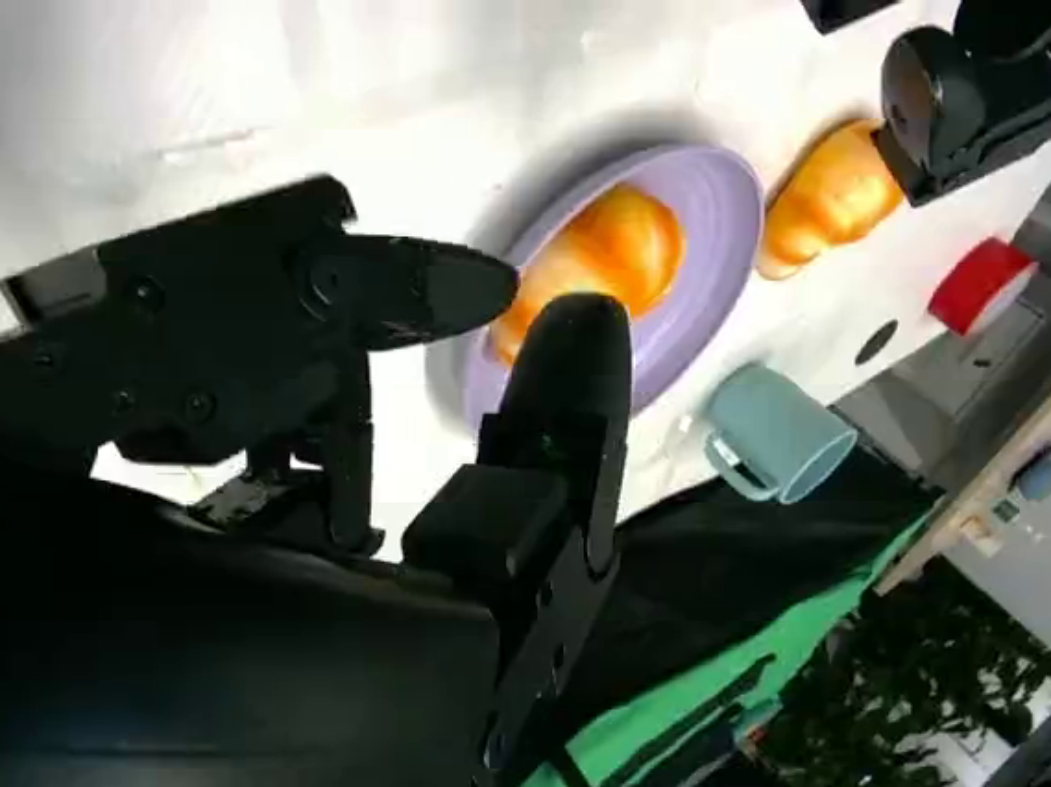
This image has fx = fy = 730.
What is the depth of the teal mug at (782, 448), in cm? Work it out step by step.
Real size ~ 11.0 cm
Edge pixels: (715, 390), (821, 482)
Apparent size = sqrt((821 - 715)**2 + (482 - 390)**2) = 140 px
Distance = focal length * real size / apparent size = 730 * 11.0 / 140 = 57.4 cm
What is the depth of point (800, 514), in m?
1.010
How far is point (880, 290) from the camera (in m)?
0.622
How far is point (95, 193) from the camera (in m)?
0.210
